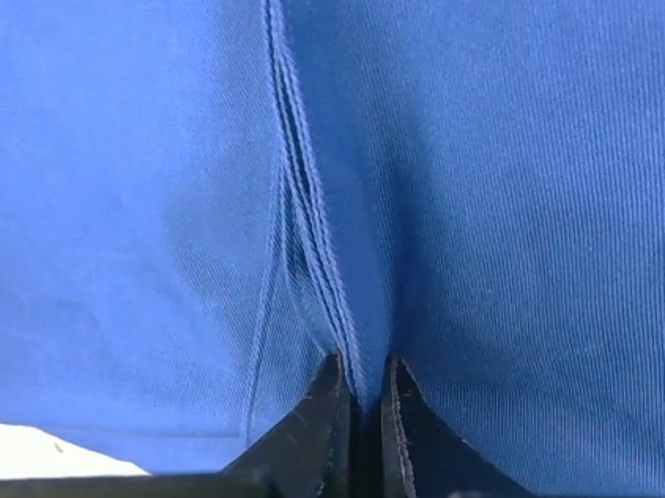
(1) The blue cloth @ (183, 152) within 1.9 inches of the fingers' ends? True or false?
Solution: false
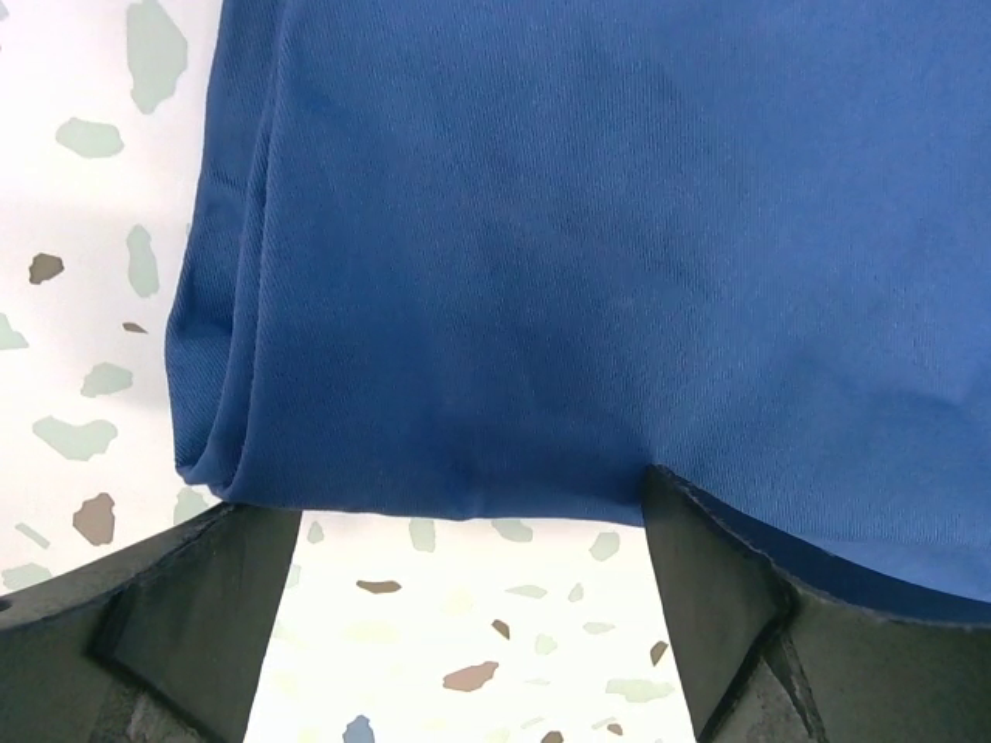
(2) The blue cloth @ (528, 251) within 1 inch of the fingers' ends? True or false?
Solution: false
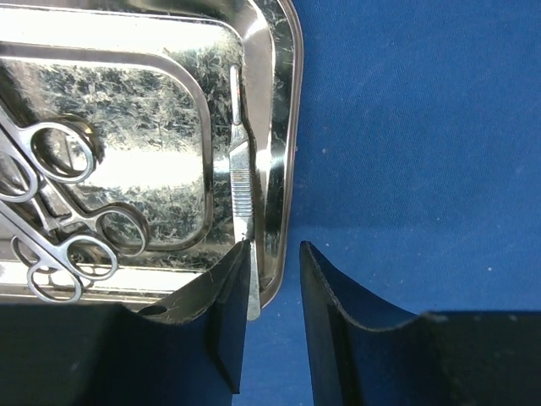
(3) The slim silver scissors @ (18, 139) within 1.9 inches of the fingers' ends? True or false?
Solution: false
